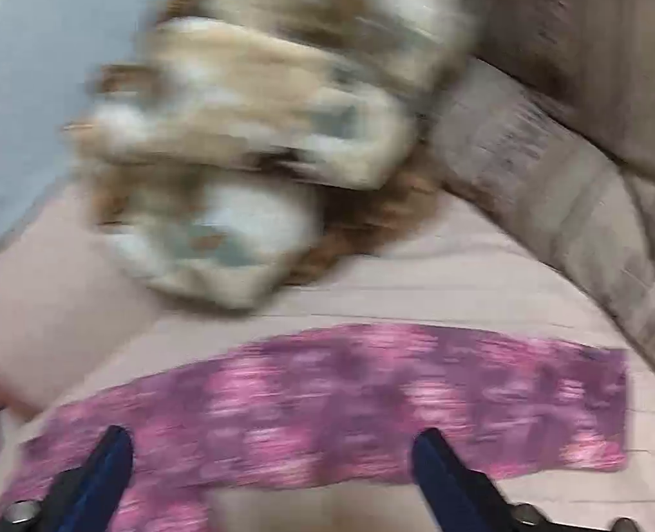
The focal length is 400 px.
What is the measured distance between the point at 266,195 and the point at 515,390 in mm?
263

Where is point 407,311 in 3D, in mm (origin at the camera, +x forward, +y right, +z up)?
(346, 71, -39)

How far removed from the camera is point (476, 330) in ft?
0.994

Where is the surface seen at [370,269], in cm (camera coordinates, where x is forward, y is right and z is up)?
(39.6, 4.3, -0.3)

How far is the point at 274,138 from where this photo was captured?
0.297 m

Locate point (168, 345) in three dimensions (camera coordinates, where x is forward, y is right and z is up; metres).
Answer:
(0.470, -0.202, -0.100)

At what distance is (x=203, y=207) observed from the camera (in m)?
0.358

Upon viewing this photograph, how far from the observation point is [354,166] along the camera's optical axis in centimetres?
30.6

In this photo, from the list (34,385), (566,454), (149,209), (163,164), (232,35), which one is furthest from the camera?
(34,385)

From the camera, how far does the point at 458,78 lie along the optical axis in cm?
40.3

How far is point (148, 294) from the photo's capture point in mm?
508

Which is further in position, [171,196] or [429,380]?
[171,196]

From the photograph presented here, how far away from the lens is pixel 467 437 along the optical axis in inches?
9.34

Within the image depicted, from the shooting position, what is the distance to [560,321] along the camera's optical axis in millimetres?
273

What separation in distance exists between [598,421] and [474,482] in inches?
7.70

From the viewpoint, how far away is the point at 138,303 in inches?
19.96

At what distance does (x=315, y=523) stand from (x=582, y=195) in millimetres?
332

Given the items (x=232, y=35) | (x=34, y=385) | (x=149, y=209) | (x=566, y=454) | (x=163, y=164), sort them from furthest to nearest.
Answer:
1. (x=34, y=385)
2. (x=149, y=209)
3. (x=163, y=164)
4. (x=232, y=35)
5. (x=566, y=454)

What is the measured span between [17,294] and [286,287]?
427mm

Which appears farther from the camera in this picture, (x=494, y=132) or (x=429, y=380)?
(x=494, y=132)

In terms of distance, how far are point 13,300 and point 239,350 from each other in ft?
1.286

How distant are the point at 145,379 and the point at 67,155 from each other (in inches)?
14.89
